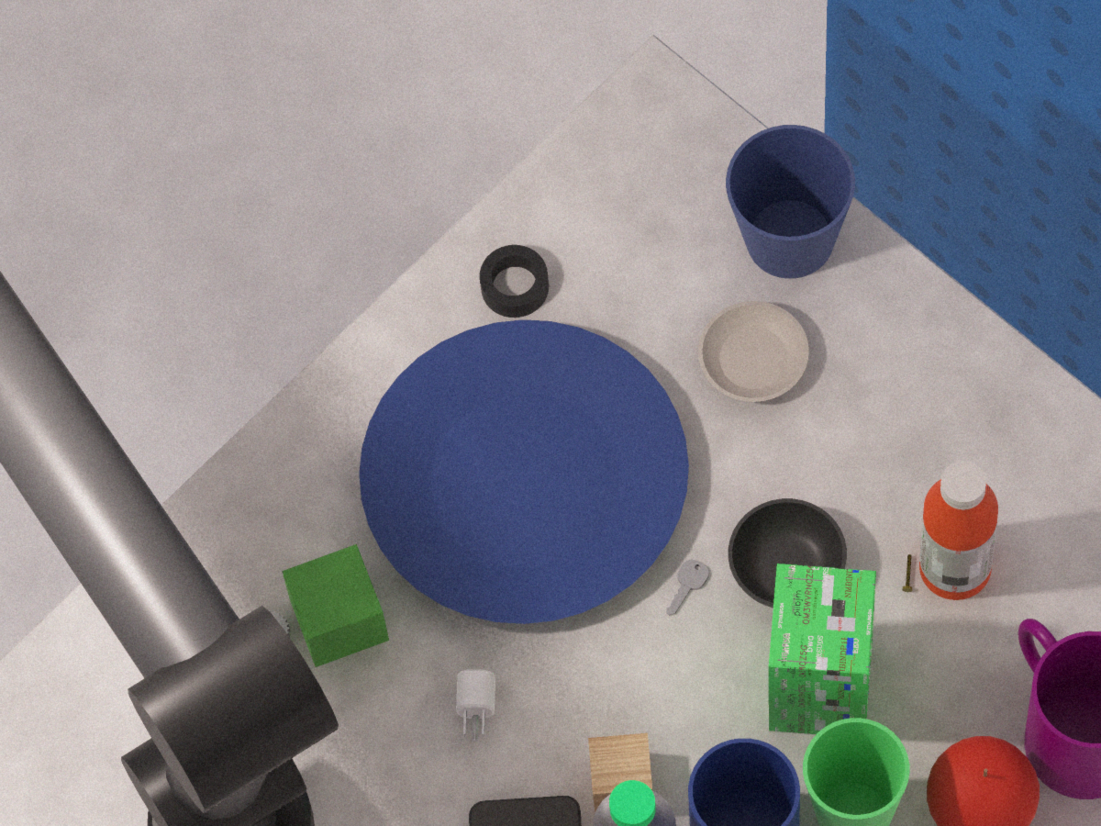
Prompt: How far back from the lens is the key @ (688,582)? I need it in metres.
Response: Approx. 3.17 m.

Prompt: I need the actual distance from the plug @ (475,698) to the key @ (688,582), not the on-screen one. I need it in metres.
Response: Approx. 0.18 m.

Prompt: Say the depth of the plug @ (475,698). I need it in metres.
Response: Approx. 3.12 m.

